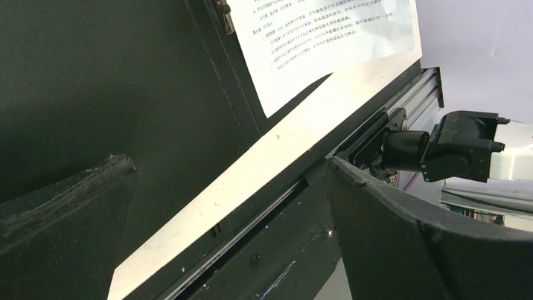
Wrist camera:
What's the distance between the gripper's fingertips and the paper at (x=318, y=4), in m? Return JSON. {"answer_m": 0.303}
